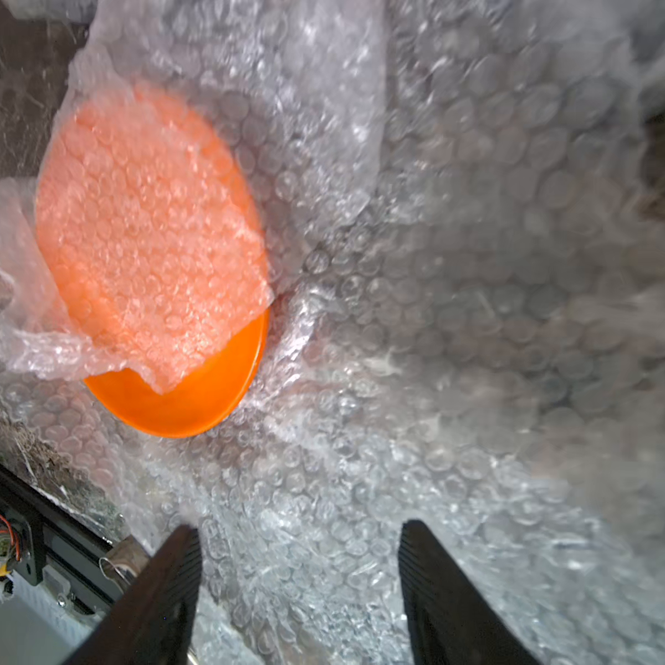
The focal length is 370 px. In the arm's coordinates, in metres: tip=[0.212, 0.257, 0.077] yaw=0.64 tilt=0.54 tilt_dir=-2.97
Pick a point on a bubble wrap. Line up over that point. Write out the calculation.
Bubble wrap: at (506, 384)
Spot straight below the gripper: (379, 427)
Gap right in the picture ≈ 0.043 m
Gap up in the picture ≈ 0.026 m
Picture right, in the arm's axes = (cos(yaw), sin(yaw)) = (cos(0.64), sin(0.64)) = (0.802, 0.597)
Picture up, in the arm's axes = (-sin(yaw), cos(yaw)) = (-0.597, 0.802)
Move = gap right · picture right + gap up · picture up = 0.043 · (0.802, 0.597) + 0.026 · (-0.597, 0.802) = (0.019, 0.047) m
Goal = tip + move = (0.212, 0.257) + (0.019, 0.047) = (0.231, 0.304) m
Distance to move = √(0.019² + 0.047²) = 0.051 m
Lined up already (within 0.02 m)? 0.051 ≥ 0.02, so no
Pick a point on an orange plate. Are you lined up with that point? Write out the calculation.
Orange plate: at (177, 414)
Spot straight below the gripper: (379, 427)
Gap right in the picture ≈ -0.097 m
Gap up in the picture ≈ -0.010 m (as if seen from straight overhead; perspective puts the point's pixel above the landing spot)
Picture right, in the arm's axes = (cos(yaw), sin(yaw)) = (cos(0.64), sin(0.64)) = (0.802, 0.597)
Picture up, in the arm's axes = (-sin(yaw), cos(yaw)) = (-0.597, 0.802)
Move = gap right · picture right + gap up · picture up = -0.097 · (0.802, 0.597) + (-0.010) · (-0.597, 0.802) = (-0.072, -0.066) m
Goal = tip + move = (0.212, 0.257) + (-0.072, -0.066) = (0.140, 0.191) m
Distance to move = √((-0.072)² + (-0.066)²) = 0.098 m
Lined up (within 0.02 m)? 0.098 ≥ 0.02, so no
